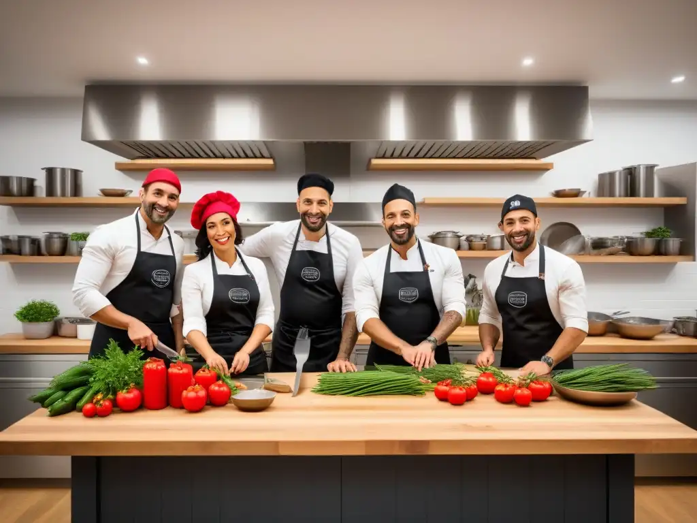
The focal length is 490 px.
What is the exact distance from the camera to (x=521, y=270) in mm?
2873

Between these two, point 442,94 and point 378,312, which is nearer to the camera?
point 378,312

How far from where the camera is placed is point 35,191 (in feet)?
14.9

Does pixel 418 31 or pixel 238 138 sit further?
pixel 238 138

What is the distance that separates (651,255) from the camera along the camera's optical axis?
4410 millimetres

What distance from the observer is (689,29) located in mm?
3182

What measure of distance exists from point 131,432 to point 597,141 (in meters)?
4.79

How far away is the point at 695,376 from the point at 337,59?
367 centimetres

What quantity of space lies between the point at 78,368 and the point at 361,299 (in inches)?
56.2

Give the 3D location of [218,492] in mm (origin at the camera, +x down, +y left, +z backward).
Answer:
(787, 444, -1685)

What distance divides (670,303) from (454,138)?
2.86 metres

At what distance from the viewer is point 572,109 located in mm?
4000

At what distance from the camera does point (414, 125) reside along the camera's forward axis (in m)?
3.91

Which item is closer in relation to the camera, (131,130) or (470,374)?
(470,374)

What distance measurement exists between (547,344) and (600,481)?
1194mm

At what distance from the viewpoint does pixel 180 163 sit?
427cm

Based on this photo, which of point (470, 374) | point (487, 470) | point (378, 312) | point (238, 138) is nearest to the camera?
point (487, 470)

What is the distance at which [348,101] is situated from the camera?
395 cm

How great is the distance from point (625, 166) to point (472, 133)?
6.17 feet

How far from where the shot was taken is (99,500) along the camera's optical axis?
5.51ft

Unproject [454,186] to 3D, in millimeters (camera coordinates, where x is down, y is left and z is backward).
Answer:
(-731, -1028, -4805)

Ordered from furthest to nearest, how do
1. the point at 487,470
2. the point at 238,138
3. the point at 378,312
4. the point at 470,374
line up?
the point at 238,138
the point at 378,312
the point at 470,374
the point at 487,470

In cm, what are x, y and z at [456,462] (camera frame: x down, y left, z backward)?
(69, -37, -170)
